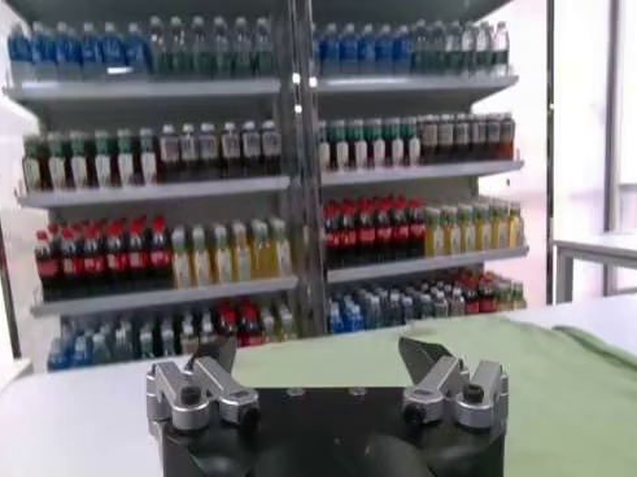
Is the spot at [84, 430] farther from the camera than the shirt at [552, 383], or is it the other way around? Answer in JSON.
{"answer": "shirt at [552, 383]"}
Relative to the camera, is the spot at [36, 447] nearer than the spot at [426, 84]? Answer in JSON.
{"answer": true}
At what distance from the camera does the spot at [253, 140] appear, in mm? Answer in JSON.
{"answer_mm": 985}
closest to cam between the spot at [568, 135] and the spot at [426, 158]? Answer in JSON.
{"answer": "spot at [426, 158]"}
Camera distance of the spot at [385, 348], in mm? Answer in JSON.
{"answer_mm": 526}
